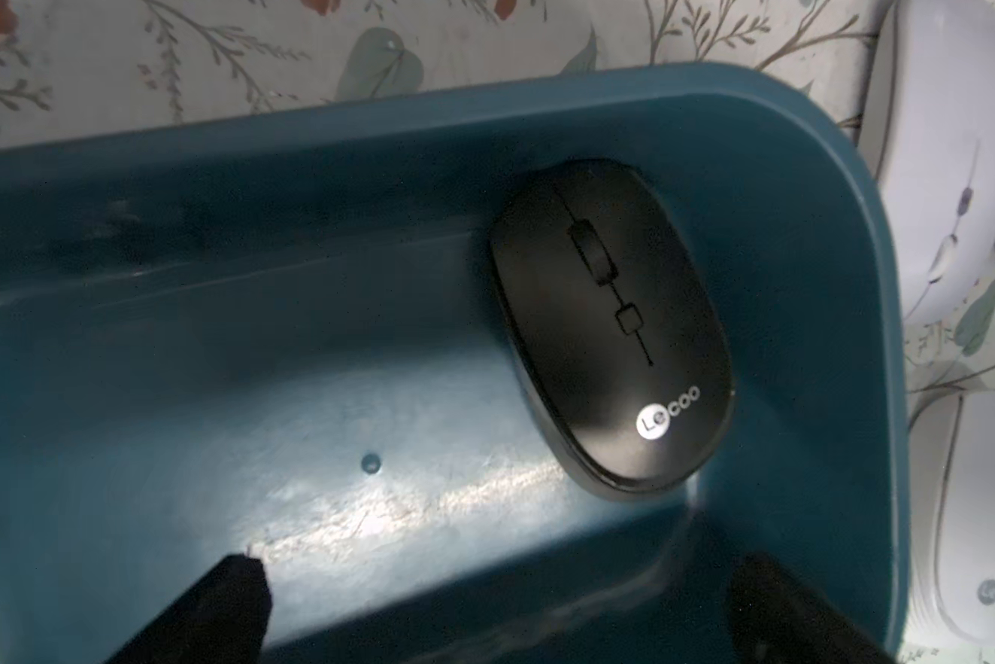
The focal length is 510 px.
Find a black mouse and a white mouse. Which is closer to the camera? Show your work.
Black mouse: at (614, 321), depth ≈ 13.5 cm
White mouse: at (939, 143), depth ≈ 16.0 cm
Depths: 13.5 < 16.0
Closer to the camera: black mouse
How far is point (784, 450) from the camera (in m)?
0.139
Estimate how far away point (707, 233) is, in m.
0.149
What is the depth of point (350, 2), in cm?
13.9
